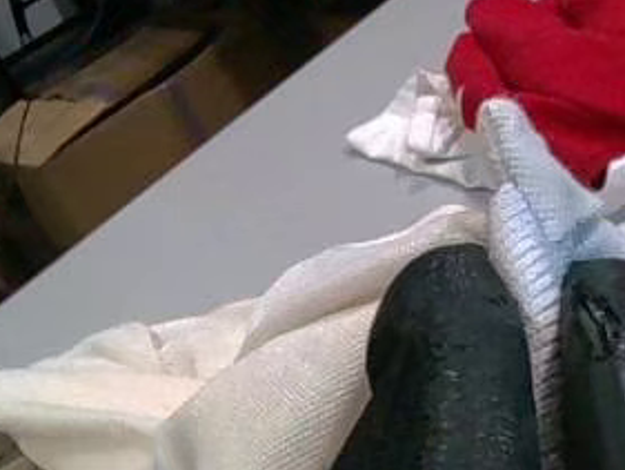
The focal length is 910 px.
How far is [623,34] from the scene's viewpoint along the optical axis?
49.4cm

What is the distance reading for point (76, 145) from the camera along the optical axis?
52.85 inches

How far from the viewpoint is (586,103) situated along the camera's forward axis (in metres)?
0.449

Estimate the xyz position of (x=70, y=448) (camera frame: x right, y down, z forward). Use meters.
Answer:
(-0.105, 0.094, 0.420)

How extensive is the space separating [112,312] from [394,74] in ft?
0.934

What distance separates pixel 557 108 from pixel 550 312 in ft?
1.318

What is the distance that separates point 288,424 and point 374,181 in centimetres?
48.7

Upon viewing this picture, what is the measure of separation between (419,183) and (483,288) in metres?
0.486

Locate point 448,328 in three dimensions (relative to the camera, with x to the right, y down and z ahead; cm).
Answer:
(1.1, 0.8, 7.5)

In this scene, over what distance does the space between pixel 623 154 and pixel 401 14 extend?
42.6cm

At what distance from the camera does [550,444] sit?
7.6cm

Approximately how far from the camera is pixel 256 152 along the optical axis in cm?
69.7

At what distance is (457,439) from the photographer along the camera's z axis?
63 mm

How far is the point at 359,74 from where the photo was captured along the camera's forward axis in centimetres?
73.9

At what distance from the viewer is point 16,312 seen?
0.643 metres

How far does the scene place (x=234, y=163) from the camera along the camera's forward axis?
0.697m

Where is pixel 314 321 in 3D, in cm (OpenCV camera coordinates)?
(0.1, 1.1, 11.3)
